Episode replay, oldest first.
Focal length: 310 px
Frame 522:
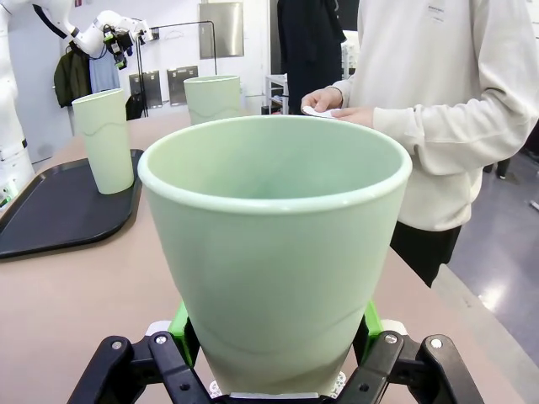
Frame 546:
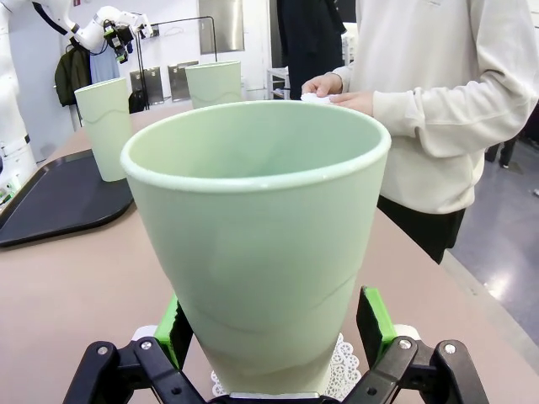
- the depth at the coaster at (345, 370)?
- ~7.0 inches
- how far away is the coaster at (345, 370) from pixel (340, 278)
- ~5.2 inches
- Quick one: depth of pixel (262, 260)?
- ~2.6 inches
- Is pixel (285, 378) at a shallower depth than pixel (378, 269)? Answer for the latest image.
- Yes
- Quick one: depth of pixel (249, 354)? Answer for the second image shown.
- ~3.6 inches
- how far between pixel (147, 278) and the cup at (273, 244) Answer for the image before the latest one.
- ~10.3 inches
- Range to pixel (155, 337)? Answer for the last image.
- ~3.8 inches
